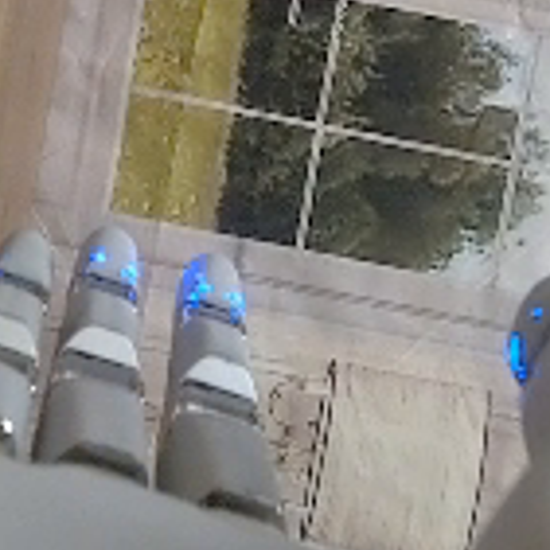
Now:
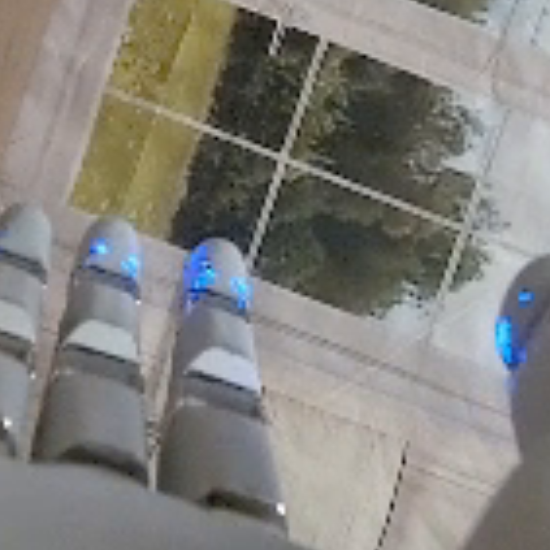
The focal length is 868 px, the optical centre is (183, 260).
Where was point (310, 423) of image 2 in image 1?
[384, 388]
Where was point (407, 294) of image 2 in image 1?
[466, 241]
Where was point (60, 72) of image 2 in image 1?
[82, 80]
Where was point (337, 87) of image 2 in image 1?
[363, 45]
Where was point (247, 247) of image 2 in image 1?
[295, 223]
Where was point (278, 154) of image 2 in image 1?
[314, 122]
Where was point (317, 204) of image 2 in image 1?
[361, 166]
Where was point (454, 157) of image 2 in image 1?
[492, 94]
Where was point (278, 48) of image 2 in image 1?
[298, 16]
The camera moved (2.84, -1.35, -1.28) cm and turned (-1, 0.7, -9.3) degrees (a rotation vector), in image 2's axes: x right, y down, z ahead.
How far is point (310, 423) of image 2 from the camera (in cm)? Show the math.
Match in image 1: (384, 388)
Lens distortion: small, but non-square pixels can throw off triangulation
Depth ≈ 58.5 cm
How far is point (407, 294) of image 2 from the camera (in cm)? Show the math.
Match in image 1: (466, 241)
Lens distortion: small
Without the rotation = (466, 241) rotated by (1, -0.7, 9.3) degrees = (455, 271)
Shift in x = 455 - 407 = 48 px
Pixels from centre = 455 - 183 = 272 px
Depth = (focal length * move right - pixels from centre * move ahead) / shift = (868 * 2.84 - 272 * (-1.28)) / 48 = (2465.12 - (-348.16)) / 48 = 2813.28 / 48 = 58.6 cm
